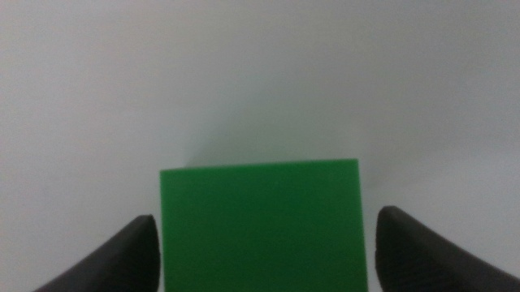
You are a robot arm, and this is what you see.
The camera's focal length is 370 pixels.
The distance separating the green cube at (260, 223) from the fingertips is 17 mm.
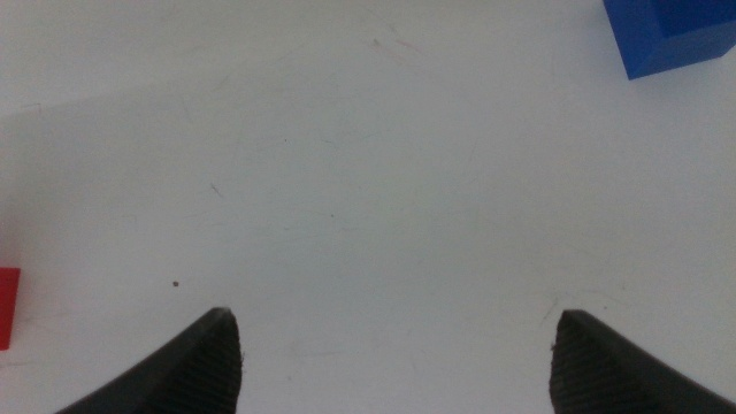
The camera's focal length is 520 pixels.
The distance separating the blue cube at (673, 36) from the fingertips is 211 mm.
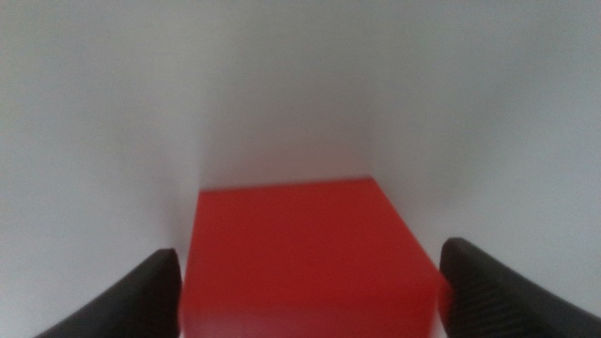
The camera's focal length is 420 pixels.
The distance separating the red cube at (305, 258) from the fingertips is 20 mm.
